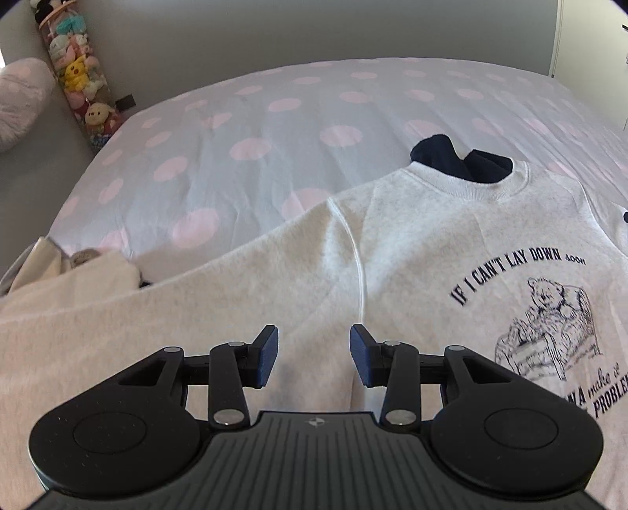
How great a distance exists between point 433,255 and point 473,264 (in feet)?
0.146

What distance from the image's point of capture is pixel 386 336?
22.7 cm

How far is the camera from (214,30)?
1.138 meters

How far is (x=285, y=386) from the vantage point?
192mm

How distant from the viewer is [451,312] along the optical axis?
23.4 centimetres

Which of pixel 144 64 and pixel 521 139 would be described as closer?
pixel 521 139

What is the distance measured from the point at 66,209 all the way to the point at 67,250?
0.174 meters

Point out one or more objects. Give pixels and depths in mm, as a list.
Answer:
- dotted bed (243, 130): 479 mm

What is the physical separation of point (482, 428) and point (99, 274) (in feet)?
1.108

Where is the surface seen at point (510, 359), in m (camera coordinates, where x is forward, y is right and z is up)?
(0.201, 0.169, -0.082)

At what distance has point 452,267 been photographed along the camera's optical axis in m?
0.258

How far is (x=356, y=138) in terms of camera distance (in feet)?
1.373

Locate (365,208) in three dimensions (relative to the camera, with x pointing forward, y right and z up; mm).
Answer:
(301, 54, 59)

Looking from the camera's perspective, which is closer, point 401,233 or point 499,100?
point 401,233

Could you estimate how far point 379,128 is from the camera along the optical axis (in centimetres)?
43.6

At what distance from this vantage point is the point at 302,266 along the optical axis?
0.893ft

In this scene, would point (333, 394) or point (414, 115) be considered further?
point (414, 115)

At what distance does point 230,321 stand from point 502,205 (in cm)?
31.4
